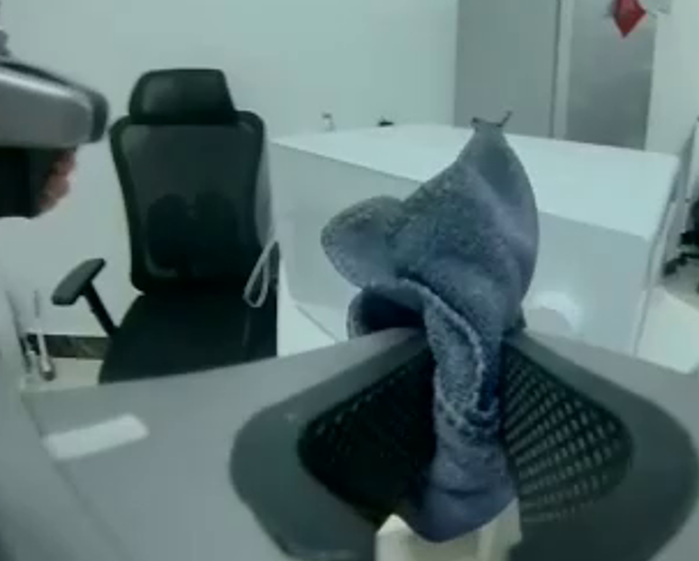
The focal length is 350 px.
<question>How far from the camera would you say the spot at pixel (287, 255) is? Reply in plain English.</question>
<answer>The z-distance from the camera to the spot at pixel (287, 255) is 52.1 centimeters.</answer>
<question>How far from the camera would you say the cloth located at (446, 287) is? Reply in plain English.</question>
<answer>The z-distance from the camera to the cloth located at (446, 287) is 9.6 centimeters.</answer>
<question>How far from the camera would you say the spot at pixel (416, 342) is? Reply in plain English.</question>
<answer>The z-distance from the camera to the spot at pixel (416, 342) is 10.1 centimeters.</answer>
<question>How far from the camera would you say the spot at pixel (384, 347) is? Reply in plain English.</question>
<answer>The z-distance from the camera to the spot at pixel (384, 347) is 10.0 centimeters.</answer>
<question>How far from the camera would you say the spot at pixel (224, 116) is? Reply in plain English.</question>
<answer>The z-distance from the camera to the spot at pixel (224, 116) is 111.4 centimeters.</answer>
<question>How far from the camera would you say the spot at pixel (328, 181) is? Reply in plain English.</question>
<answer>The z-distance from the camera to the spot at pixel (328, 181) is 36.0 centimeters.</answer>
